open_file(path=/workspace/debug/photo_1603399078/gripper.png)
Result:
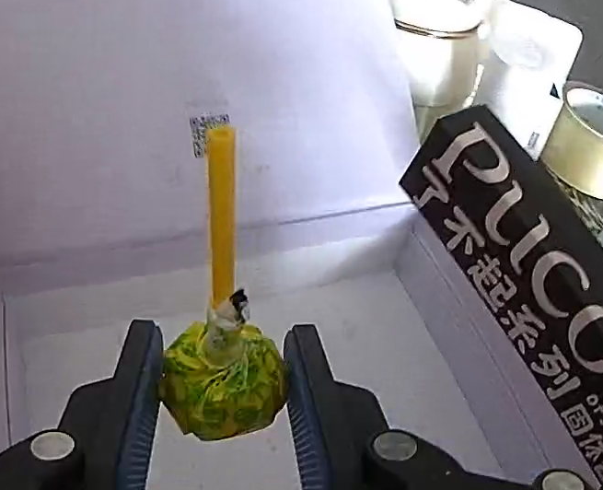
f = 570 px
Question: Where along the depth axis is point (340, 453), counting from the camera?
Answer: 0.085 m.

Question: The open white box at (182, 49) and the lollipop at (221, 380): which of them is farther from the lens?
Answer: The open white box.

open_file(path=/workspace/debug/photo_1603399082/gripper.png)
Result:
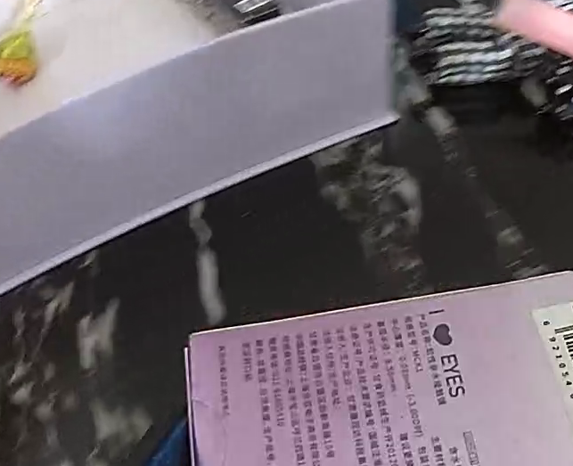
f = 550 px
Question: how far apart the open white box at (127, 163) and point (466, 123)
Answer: 0.128 m.

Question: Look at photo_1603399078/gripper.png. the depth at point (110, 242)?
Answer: 0.241 m.

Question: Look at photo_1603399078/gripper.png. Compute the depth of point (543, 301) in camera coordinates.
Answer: 0.118 m.

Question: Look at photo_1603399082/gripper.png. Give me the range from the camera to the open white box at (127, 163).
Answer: 0.176 m.

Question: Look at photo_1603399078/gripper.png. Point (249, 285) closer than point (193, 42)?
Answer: No.

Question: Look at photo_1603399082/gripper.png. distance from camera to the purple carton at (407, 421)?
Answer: 0.099 m.

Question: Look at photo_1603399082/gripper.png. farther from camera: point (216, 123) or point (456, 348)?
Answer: Point (216, 123).

